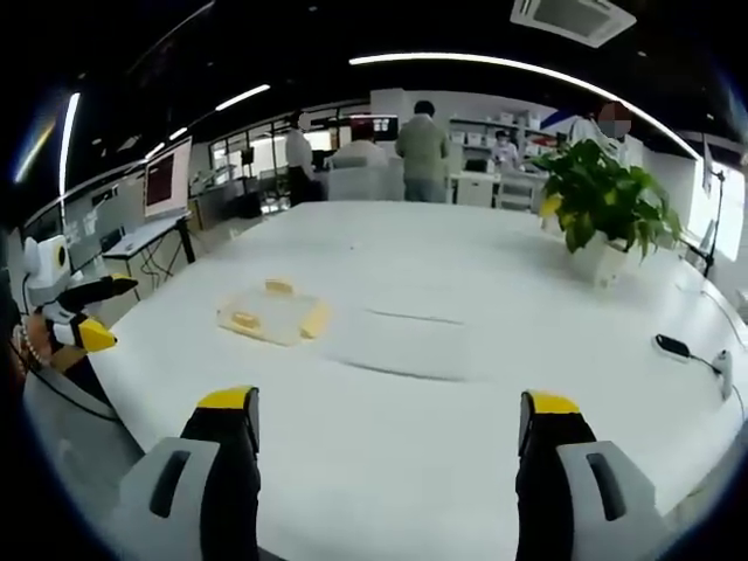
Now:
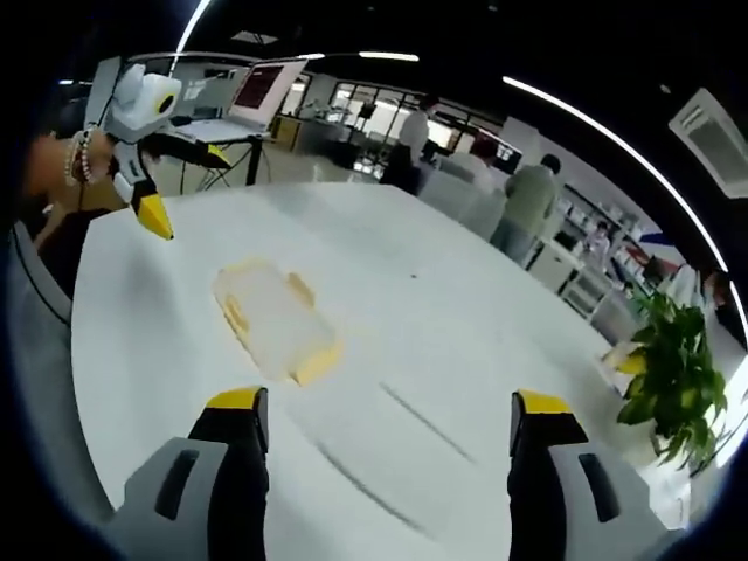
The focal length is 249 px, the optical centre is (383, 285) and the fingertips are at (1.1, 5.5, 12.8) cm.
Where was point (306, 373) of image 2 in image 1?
[312, 328]
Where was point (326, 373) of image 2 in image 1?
[325, 322]
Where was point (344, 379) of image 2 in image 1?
[340, 319]
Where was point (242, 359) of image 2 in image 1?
[264, 345]
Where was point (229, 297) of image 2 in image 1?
[235, 314]
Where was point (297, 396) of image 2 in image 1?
[315, 344]
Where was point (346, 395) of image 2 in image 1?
[347, 326]
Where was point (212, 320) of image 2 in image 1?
[229, 339]
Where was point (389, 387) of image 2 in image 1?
[375, 310]
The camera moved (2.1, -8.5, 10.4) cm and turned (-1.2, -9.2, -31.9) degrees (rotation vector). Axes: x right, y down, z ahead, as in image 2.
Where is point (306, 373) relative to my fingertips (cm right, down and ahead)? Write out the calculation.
Match in image 1: (312, 328)
Lens distortion: too large to triangulate
Estimated depth ≈ 24.4 cm
Right of the camera ≈ -8.1 cm
Down from the camera ≈ 9.4 cm
From the fingertips = (right, down, depth) - fingertips = (-8.1, 9.4, 24.4) - (1.1, 5.5, 12.8) = (-9.2, 3.9, 11.6) cm
Between the fingers? no
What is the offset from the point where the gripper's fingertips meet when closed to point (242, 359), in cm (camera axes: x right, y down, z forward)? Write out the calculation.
Match in image 1: (264, 345)
Lens distortion: too large to triangulate
Estimated depth ≈ 22.5 cm
Right of the camera ≈ -15.0 cm
Down from the camera ≈ 7.9 cm
From the fingertips = (right, down, depth) - fingertips = (-15.0, 7.9, 22.5) - (1.1, 5.5, 12.8) = (-16.1, 2.4, 9.7) cm
Between the fingers? no
